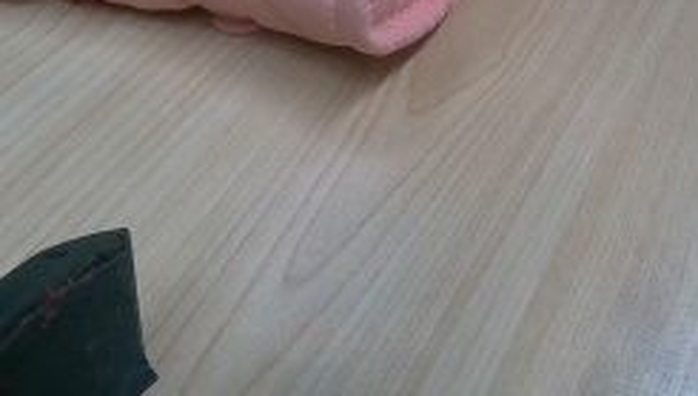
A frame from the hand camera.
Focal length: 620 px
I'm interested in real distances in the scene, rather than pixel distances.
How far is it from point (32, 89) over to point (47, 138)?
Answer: 23 mm
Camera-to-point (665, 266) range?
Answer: 129 mm
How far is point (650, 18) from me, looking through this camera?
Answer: 183 mm
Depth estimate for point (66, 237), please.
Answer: 145 mm
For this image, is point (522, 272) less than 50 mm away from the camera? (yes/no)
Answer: No
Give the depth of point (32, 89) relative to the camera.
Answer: 182 mm
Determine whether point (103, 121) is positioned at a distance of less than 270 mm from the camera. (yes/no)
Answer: Yes
